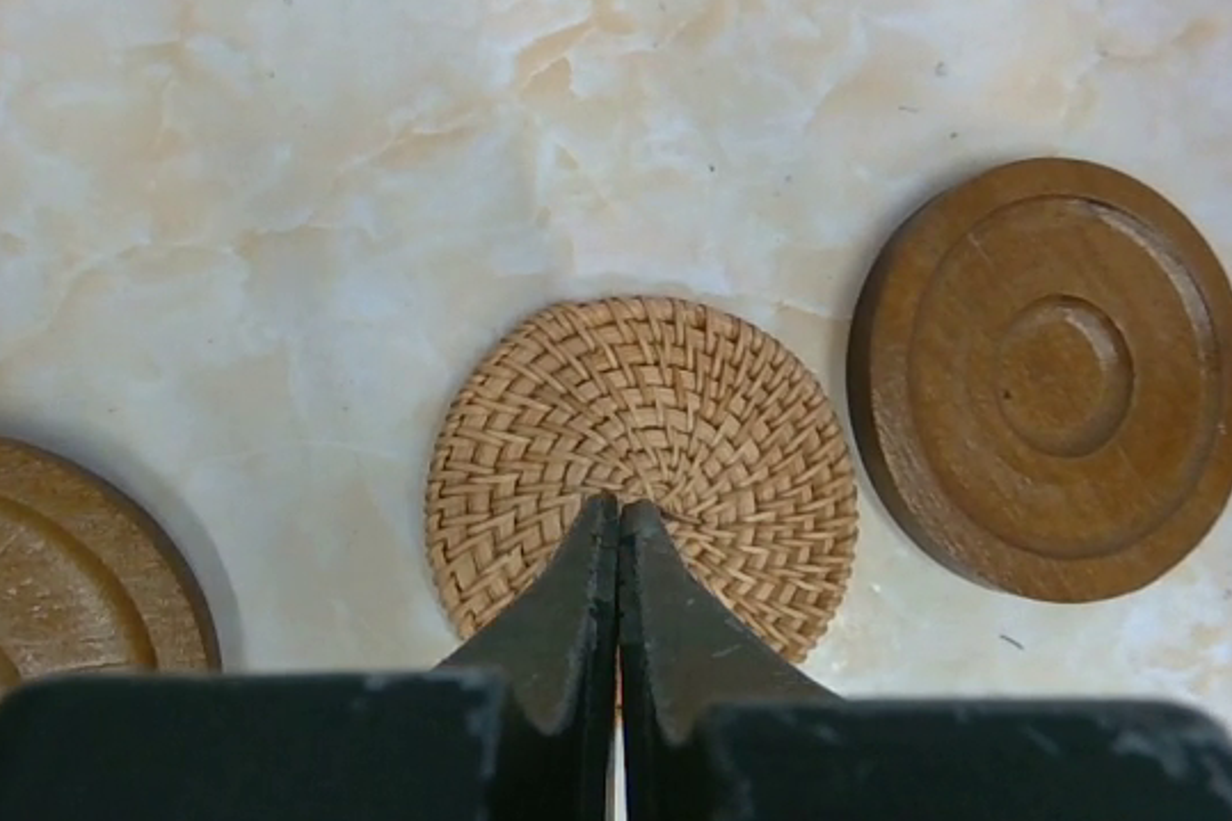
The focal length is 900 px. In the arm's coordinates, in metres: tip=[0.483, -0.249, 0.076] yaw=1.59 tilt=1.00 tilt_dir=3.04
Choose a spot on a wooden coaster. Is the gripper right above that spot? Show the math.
Wooden coaster: at (1050, 355)
Spot straight below the gripper: (581, 521)
Error right in the picture ≈ 0.117 m
Error up in the picture ≈ 0.040 m
Picture right, in the arm's axes = (cos(yaw), sin(yaw)) = (cos(1.59), sin(1.59)) = (-0.019, 1.000)
Picture up, in the arm's axes = (-sin(yaw), cos(yaw)) = (-1.000, -0.019)
Move = error right * picture right + error up * picture up = 0.117 * (-0.019, 1.000) + 0.040 * (-1.000, -0.019) = (-0.042, 0.116) m
Goal = tip + move = (0.483, -0.249) + (-0.042, 0.116) = (0.441, -0.133) m
Distance to move = sqrt((-0.042)^2 + 0.116^2) = 0.123 m
Lined up (within 0.02 m)? 0.123 >= 0.02, so no
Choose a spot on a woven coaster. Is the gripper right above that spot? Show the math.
Woven coaster: at (659, 401)
Spot straight below the gripper: (581, 521)
Error right in the picture ≈ 0.016 m
Error up in the picture ≈ 0.026 m
Picture right, in the arm's axes = (cos(yaw), sin(yaw)) = (cos(1.59), sin(1.59)) = (-0.019, 1.000)
Picture up, in the arm's axes = (-sin(yaw), cos(yaw)) = (-1.000, -0.019)
Move = error right * picture right + error up * picture up = 0.016 * (-0.019, 1.000) + 0.026 * (-1.000, -0.019) = (-0.026, 0.016) m
Goal = tip + move = (0.483, -0.249) + (-0.026, 0.016) = (0.457, -0.233) m
Distance to move = sqrt((-0.026)^2 + 0.016^2) = 0.031 m
Lined up (within 0.02 m)? 0.031 >= 0.02, so no
